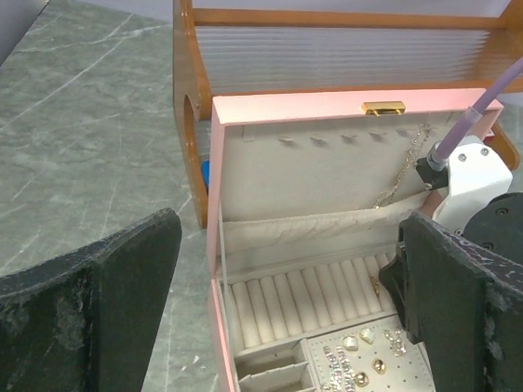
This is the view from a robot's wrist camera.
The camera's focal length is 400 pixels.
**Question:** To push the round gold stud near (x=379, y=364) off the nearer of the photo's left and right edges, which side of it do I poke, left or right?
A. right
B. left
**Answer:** B

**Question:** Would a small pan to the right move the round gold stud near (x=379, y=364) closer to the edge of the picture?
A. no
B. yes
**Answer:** A

